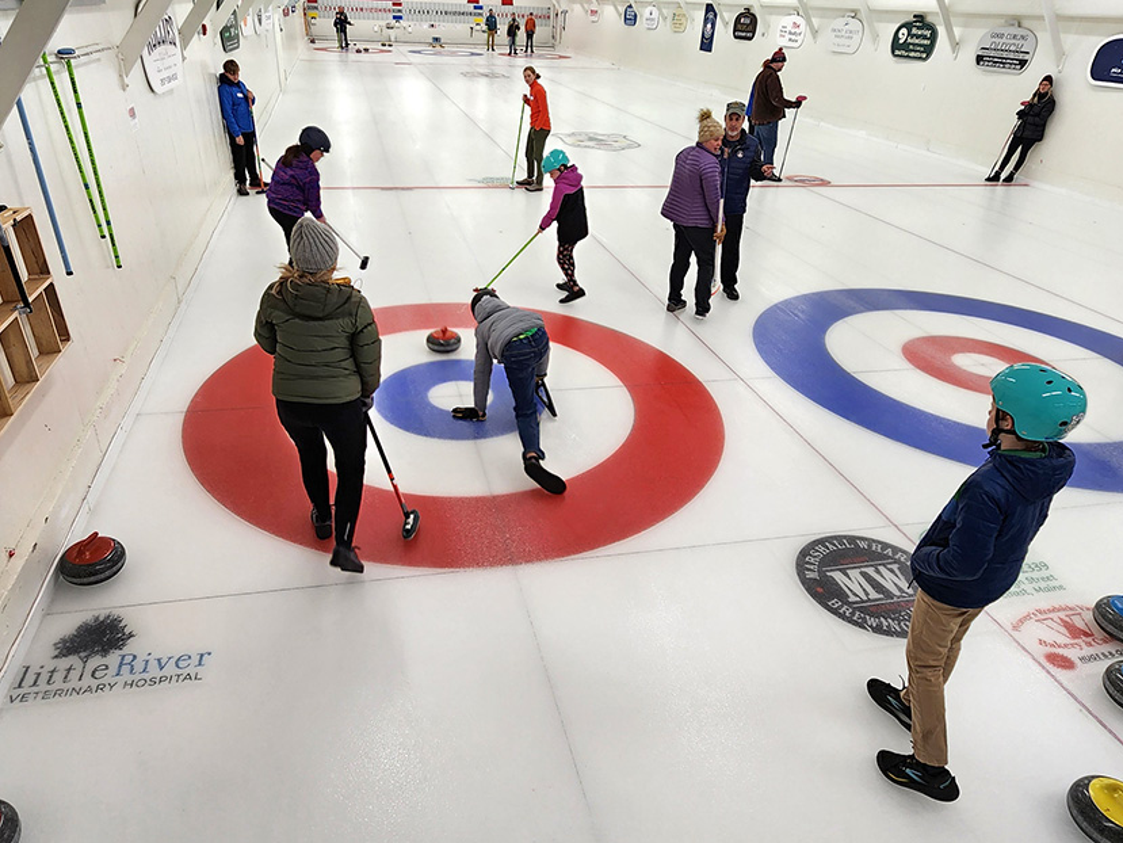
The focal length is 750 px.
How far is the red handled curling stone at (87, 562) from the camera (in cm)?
345.1
